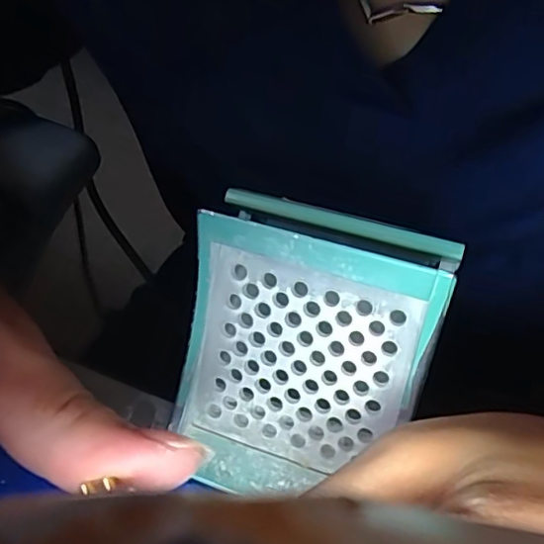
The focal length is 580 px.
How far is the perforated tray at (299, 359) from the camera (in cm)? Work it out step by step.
Edge pixels: (335, 211), (263, 494)
Physical size ≈ 9.3 cm
Size in the image = √((335 − 263)² + (494 − 211)²) = 292 px
Distance = focal length × physical size / size in the image = 580 × 9.3 / 292 = 18.5 cm
